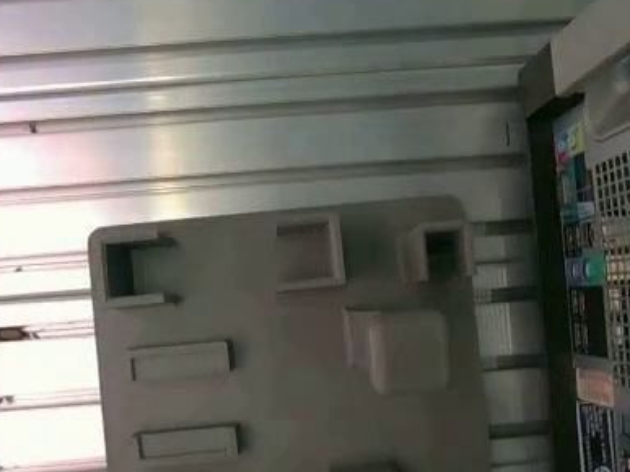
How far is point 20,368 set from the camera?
359 mm

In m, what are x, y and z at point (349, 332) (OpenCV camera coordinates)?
(0.019, 0.055, 0.363)

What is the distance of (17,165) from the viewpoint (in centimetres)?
37.0

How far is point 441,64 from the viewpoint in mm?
392

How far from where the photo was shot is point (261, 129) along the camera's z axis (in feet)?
1.25

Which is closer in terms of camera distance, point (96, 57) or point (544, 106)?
point (544, 106)

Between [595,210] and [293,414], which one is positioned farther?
[293,414]

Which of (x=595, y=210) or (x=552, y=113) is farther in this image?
(x=552, y=113)

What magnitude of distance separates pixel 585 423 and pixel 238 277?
21.1 centimetres

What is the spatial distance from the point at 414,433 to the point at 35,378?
0.22 m

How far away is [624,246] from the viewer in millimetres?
309

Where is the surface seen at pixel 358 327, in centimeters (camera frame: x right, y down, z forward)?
(2.2, 4.6, 32.3)

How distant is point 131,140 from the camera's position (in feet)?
1.23

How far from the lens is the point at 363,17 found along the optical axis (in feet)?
1.28

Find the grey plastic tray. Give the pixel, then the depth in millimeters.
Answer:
[290,363], 361 millimeters

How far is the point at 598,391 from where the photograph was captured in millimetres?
337

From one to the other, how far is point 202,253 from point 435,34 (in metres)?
0.19

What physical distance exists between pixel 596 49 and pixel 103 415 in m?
0.31
